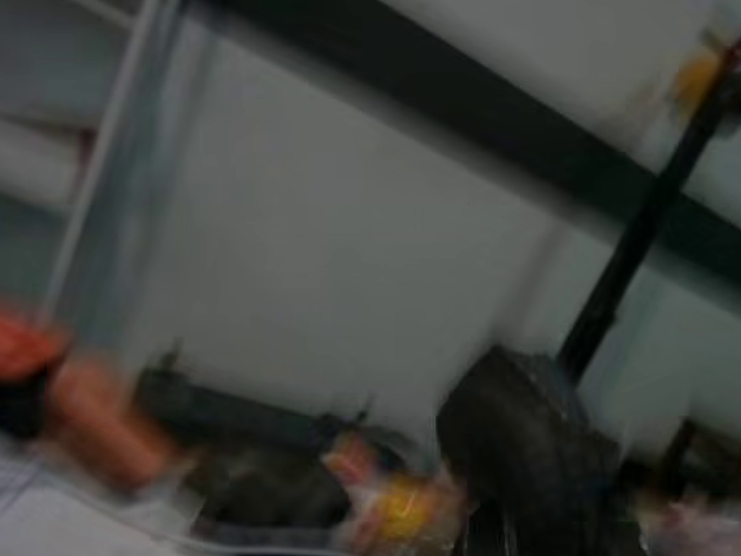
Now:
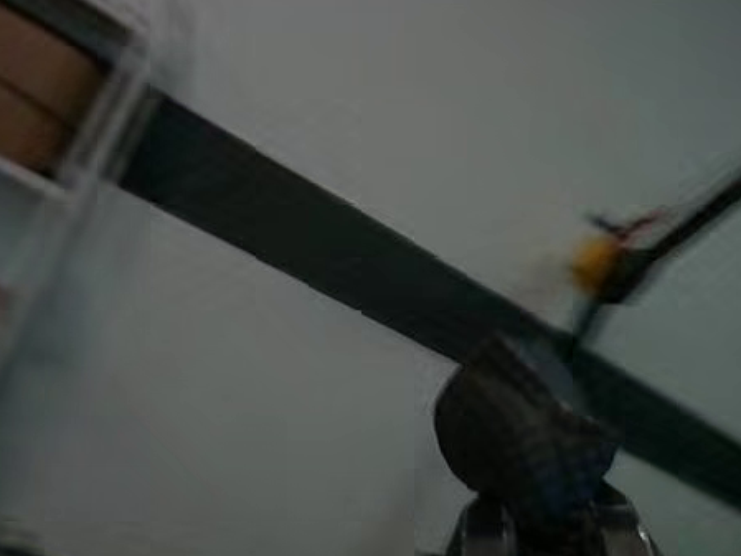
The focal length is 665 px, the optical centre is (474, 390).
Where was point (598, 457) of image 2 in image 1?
on the gripper
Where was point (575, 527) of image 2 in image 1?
on the gripper
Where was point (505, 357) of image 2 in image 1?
on the gripper
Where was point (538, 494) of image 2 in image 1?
on the gripper
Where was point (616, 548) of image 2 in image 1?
on the gripper
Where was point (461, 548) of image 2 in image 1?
on the gripper
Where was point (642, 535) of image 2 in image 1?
on the gripper
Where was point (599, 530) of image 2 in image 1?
on the gripper
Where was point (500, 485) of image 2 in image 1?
on the gripper
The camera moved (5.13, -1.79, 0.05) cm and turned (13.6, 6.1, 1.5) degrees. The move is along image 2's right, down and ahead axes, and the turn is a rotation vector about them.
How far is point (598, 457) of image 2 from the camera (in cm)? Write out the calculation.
Match in image 1: it moves with the camera, so can't triangulate
Depth ≈ 8.8 cm
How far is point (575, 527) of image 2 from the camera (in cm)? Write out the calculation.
Match in image 1: it moves with the camera, so can't triangulate
Depth ≈ 8.7 cm
